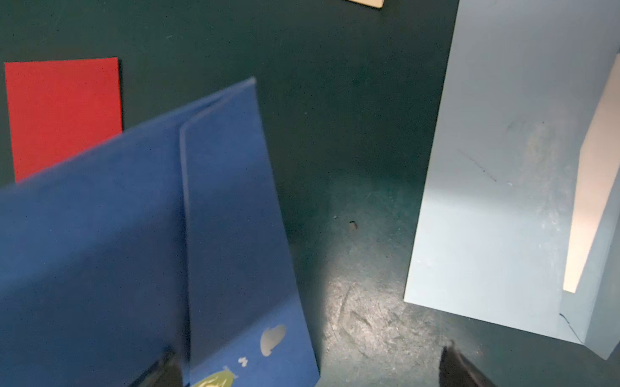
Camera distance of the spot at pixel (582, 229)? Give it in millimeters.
175mm

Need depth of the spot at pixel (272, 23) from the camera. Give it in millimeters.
201mm

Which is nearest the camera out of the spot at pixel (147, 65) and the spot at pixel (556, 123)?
the spot at pixel (556, 123)

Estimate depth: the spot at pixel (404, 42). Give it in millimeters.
188mm

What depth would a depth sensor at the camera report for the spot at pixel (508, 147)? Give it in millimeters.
180mm

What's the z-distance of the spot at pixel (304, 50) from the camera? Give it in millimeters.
199mm

